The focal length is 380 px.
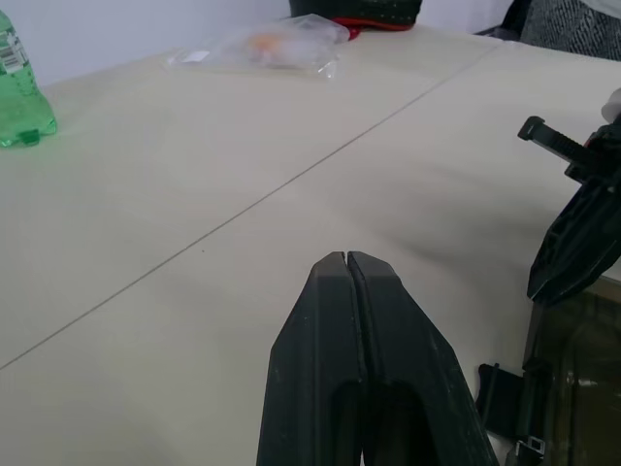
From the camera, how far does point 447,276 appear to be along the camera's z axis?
9.33 inches

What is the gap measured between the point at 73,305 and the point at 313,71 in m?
0.406

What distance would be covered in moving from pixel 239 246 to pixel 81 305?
0.330 ft

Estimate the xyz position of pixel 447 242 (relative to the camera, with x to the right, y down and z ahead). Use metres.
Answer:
(0.095, 0.005, 0.261)

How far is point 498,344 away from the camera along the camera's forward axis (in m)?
0.204

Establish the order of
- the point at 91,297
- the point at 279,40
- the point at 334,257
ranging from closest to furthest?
the point at 334,257 < the point at 91,297 < the point at 279,40

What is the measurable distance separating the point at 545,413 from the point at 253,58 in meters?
0.519

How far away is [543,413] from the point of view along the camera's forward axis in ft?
0.582

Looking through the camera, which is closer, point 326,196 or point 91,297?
point 91,297

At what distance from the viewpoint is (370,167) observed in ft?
1.109

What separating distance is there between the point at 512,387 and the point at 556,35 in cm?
87.1

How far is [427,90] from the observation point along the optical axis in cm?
47.4

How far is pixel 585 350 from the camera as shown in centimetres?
20.0

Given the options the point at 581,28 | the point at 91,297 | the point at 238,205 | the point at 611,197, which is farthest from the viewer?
the point at 581,28

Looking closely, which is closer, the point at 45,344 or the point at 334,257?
the point at 334,257

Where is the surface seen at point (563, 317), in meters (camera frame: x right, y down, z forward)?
(0.142, 0.046, 0.211)

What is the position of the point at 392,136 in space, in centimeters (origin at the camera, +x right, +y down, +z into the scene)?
(8.4, -9.9, 38.4)

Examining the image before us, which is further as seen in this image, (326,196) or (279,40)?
(279,40)

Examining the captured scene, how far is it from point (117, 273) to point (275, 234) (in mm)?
105

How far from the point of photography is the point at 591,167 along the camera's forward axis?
0.595ft

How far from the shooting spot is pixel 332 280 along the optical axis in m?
0.075

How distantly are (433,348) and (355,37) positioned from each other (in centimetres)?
68.0

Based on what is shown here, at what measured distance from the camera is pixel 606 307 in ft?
0.715
